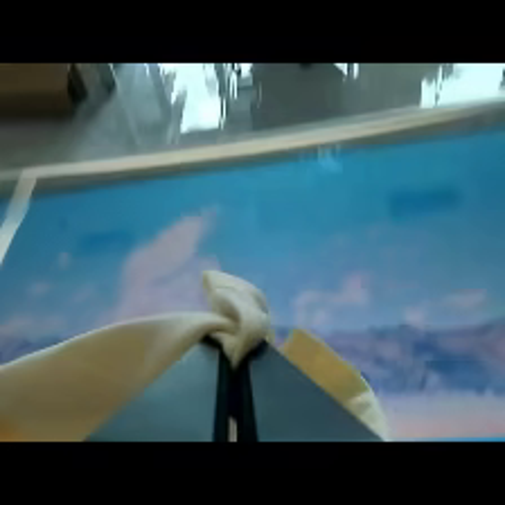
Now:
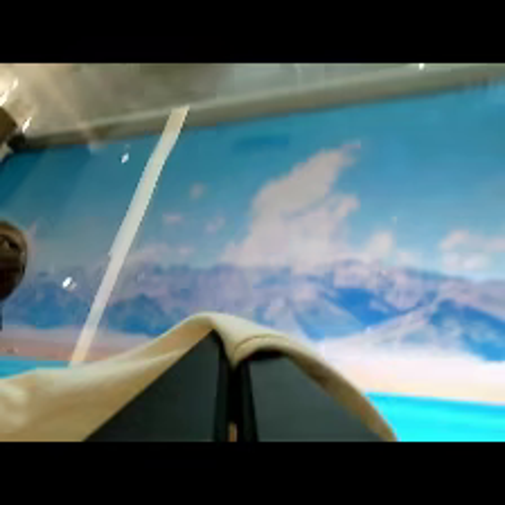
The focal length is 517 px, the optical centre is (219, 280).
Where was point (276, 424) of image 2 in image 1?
on the gripper
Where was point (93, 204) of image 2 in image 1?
out of view
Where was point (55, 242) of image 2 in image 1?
out of view
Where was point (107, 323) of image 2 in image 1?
out of view
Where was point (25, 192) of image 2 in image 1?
out of view
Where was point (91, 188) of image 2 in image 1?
out of view
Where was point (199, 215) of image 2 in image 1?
[60, 274]
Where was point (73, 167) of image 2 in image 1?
out of view
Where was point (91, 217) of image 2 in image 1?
out of view
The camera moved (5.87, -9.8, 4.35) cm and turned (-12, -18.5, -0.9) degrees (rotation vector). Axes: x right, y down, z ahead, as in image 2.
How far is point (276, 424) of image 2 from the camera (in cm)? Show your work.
In image 1: it moves with the camera, so can't triangulate
Depth by eye ~ 10.3 cm
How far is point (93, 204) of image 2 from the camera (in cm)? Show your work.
In image 1: out of view, so can't triangulate
Depth by eye ~ 105.3 cm
